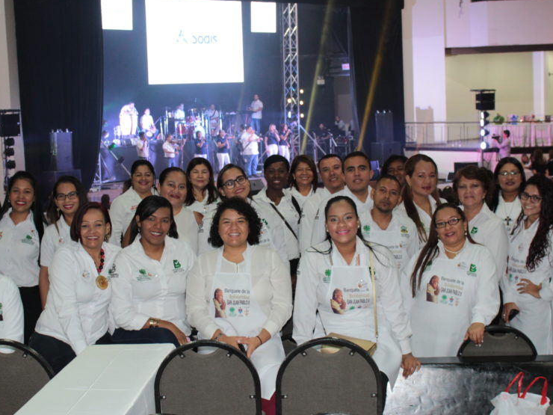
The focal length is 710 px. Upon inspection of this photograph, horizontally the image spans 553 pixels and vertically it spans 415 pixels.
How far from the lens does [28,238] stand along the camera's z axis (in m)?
5.14

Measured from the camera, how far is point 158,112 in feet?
50.9

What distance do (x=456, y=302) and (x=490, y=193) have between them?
5.56 ft

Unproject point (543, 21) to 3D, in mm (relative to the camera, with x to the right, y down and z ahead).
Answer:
(7569, -5278, 20541)

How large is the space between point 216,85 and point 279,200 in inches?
417

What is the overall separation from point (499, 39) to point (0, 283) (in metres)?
19.1

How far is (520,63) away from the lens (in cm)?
2577

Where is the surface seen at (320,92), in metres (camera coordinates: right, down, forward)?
(1.09, -2.87, 17.84)

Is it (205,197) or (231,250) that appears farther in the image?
(205,197)

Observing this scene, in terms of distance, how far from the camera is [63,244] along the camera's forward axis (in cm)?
417

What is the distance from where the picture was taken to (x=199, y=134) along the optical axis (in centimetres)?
1566

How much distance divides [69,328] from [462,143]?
55.8 feet

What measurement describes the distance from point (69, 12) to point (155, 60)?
2411mm

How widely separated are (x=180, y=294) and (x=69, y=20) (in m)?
10.3

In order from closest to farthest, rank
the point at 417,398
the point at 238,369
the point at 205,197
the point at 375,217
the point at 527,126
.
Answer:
1. the point at 238,369
2. the point at 417,398
3. the point at 375,217
4. the point at 205,197
5. the point at 527,126

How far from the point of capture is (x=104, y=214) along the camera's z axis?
13.9 feet

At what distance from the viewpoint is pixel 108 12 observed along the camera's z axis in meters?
14.7

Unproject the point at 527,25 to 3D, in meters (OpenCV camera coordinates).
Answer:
(7.14, -5.18, 20.56)

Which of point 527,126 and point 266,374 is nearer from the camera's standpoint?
point 266,374

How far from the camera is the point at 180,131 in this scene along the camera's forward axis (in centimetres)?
1556

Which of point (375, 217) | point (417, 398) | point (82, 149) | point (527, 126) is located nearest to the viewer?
point (417, 398)

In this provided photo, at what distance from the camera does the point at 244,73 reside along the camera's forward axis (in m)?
16.1

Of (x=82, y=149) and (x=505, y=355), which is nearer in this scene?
(x=505, y=355)
